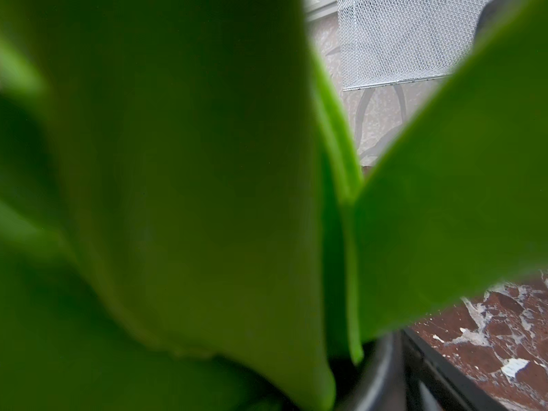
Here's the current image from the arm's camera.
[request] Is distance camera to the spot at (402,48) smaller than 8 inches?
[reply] Nope
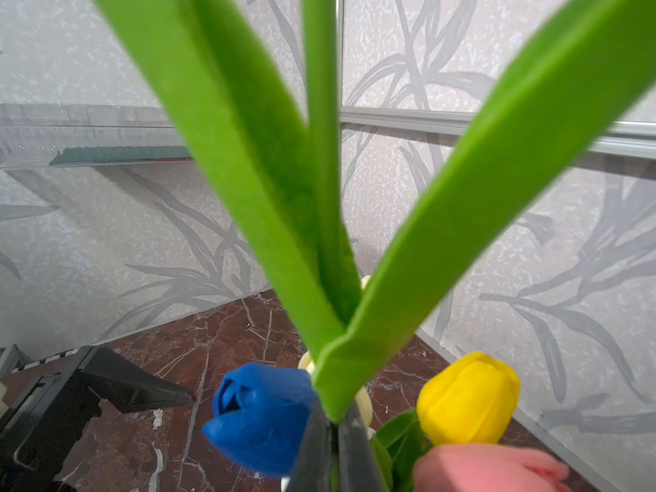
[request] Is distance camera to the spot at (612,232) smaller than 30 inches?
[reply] Yep
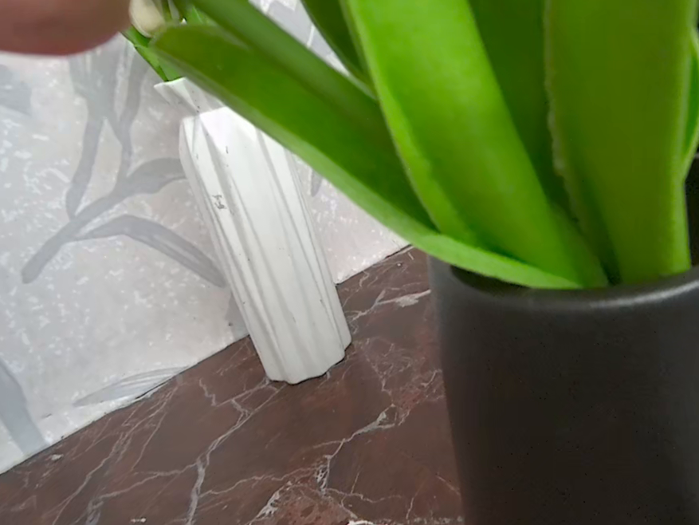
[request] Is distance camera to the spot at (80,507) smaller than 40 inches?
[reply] Yep
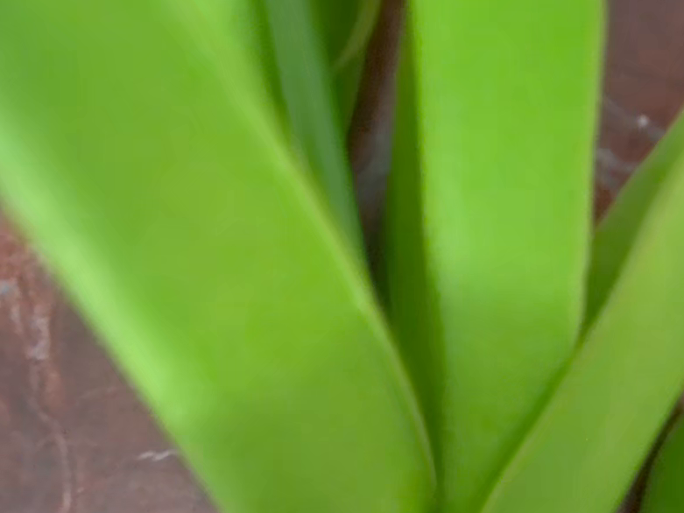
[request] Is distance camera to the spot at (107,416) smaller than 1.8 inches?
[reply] Nope
